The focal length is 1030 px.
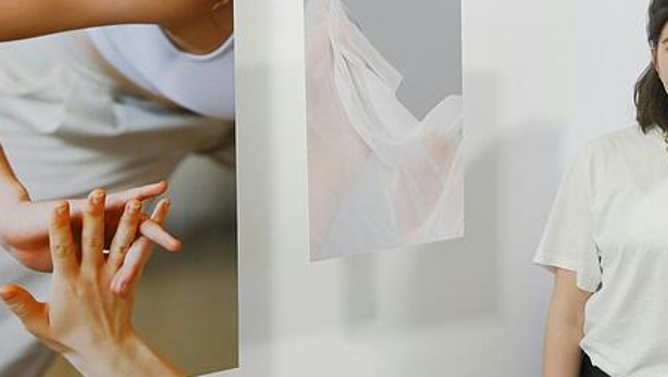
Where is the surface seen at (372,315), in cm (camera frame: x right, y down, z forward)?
(7, 24, 197)

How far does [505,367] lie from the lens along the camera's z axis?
7.02 feet

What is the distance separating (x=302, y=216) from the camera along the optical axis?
6.15ft

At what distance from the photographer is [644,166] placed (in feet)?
6.01

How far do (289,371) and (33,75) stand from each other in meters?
0.72

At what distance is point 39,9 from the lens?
150 centimetres

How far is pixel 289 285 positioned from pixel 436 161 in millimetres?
347

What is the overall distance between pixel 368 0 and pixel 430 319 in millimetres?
653

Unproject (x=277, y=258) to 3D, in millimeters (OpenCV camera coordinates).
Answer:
(-100, 124, 1857)

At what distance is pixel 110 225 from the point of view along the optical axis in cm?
160

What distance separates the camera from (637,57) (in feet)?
7.37

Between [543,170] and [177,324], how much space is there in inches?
34.5

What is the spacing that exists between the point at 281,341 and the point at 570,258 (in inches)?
21.4

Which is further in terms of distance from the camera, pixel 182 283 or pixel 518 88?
pixel 518 88

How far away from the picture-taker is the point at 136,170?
162cm

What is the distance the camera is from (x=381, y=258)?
77.5 inches

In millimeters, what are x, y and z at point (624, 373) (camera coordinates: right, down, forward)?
(512, 326, 1811)

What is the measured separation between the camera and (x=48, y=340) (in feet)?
5.16

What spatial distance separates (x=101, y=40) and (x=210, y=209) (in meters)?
0.32

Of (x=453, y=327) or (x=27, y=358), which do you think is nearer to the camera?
(x=27, y=358)

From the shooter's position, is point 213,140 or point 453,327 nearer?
point 213,140
